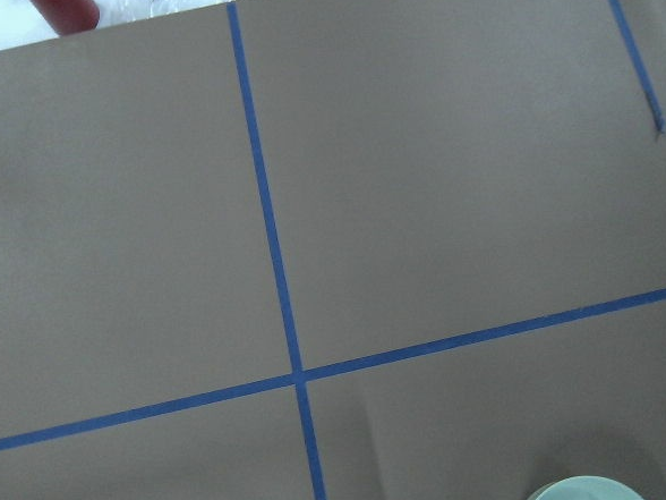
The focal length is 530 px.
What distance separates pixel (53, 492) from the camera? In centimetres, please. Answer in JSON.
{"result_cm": 45.7}

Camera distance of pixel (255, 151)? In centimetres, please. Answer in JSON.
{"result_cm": 53.1}

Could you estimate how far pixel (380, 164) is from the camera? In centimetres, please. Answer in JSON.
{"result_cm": 52.4}

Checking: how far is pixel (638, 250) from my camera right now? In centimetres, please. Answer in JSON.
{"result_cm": 49.7}

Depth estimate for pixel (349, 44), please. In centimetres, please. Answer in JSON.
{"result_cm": 55.7}

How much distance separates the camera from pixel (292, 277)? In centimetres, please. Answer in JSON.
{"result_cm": 49.9}

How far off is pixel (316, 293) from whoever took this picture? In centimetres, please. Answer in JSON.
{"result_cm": 49.5}

